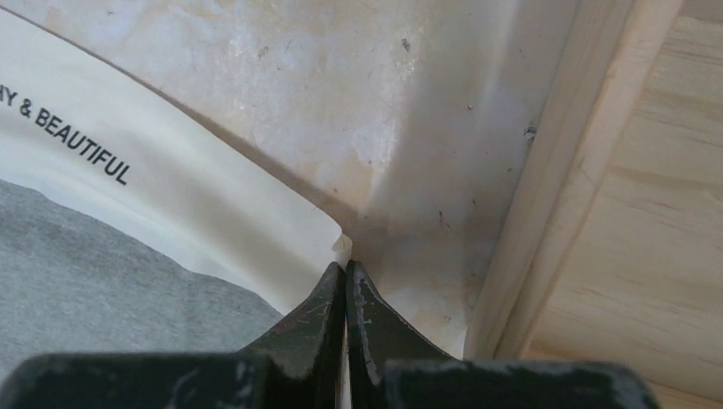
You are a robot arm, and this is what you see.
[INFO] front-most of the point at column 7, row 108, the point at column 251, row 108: point at column 251, row 108
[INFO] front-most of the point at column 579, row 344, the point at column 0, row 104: point at column 579, row 344
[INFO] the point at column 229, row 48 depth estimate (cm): 14
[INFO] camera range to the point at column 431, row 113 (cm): 13
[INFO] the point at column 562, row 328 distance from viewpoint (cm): 14
